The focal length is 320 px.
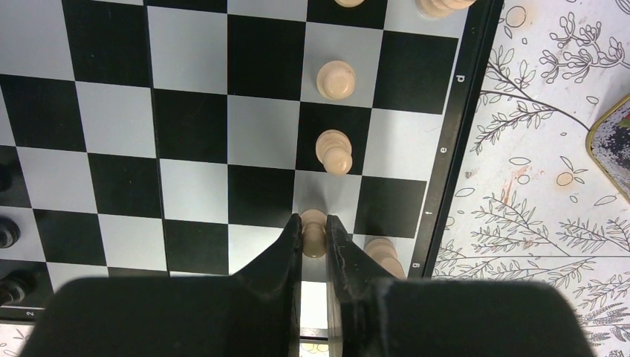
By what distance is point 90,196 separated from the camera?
0.154m

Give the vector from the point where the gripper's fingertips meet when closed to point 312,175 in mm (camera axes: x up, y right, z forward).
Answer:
(22, -2, 2)

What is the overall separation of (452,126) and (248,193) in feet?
0.324

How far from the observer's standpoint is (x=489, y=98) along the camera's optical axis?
0.155 meters

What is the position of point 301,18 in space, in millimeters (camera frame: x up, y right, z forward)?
(66, -7, 128)

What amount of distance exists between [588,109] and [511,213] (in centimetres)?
6.3

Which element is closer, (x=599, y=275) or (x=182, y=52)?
(x=182, y=52)

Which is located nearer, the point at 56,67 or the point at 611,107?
the point at 56,67

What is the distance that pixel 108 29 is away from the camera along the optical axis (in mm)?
129

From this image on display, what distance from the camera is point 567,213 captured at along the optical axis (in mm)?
178

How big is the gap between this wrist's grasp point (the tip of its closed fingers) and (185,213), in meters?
0.065

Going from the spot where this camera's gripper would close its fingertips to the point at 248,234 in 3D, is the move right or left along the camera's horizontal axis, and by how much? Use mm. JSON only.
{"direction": "left", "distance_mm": 34}

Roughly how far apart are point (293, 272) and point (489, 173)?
131 mm

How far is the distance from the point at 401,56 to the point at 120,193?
0.143 metres

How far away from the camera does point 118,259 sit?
16.7 centimetres

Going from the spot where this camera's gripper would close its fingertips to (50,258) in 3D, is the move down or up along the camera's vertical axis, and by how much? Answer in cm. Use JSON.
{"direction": "down", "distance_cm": 2.2}

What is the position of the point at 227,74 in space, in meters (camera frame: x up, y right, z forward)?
(0.045, -0.038, 0.136)

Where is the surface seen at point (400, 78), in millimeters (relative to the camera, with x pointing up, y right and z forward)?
(44, 35, 136)

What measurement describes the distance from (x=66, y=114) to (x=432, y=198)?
171mm

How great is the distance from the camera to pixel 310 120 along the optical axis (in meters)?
0.143

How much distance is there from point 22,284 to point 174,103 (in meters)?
0.133

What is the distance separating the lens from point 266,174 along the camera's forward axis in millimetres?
151

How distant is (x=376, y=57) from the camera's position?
0.438 ft

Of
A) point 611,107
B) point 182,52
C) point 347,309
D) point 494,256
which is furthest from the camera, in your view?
point 494,256

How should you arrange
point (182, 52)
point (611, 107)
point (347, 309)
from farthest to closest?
1. point (611, 107)
2. point (182, 52)
3. point (347, 309)

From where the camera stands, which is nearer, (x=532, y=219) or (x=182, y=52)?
(x=182, y=52)

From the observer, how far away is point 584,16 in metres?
0.143
